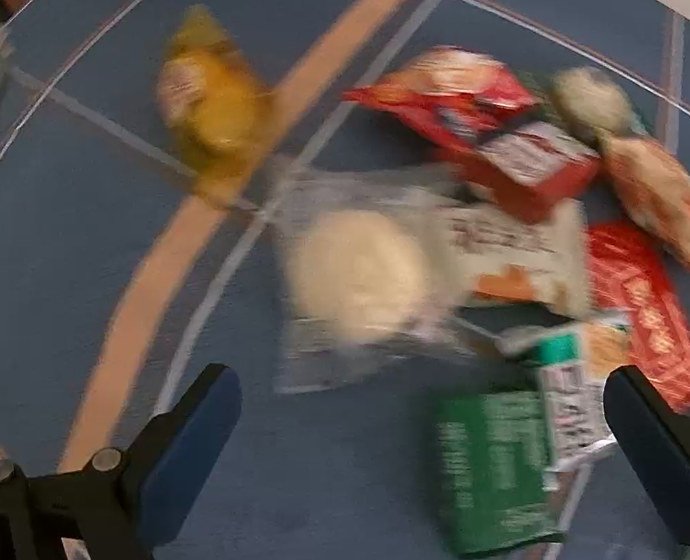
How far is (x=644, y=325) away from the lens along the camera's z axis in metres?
0.176

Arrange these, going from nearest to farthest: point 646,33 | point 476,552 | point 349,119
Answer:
point 476,552 < point 349,119 < point 646,33

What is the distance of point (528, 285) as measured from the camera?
0.588 ft

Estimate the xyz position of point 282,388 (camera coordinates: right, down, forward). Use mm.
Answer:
(-29, 49, 191)

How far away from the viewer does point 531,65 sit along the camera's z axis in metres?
0.239

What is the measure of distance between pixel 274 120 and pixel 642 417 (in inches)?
8.93

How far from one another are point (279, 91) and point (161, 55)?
106 millimetres

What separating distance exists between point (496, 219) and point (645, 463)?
13.8cm

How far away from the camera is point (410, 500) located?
0.173 metres

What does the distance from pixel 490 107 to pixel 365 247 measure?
0.372 feet

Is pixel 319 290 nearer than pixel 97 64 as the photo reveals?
Yes

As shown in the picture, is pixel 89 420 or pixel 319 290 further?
pixel 89 420

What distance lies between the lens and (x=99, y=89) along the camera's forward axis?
0.253 meters

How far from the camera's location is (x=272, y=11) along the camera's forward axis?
263 mm

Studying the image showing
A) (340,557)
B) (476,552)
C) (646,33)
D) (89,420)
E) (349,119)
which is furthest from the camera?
(646,33)

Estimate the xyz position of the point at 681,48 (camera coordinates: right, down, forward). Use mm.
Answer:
(287, -202, 246)

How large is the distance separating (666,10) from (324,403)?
1.464ft

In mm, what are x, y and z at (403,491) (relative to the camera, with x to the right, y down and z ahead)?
(23, 95, 174)

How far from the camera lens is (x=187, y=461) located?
0.269ft

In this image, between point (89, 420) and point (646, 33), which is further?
point (646, 33)

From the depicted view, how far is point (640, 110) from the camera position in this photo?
0.744ft

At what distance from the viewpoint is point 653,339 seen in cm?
17.3

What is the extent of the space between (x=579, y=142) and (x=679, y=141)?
0.376 feet
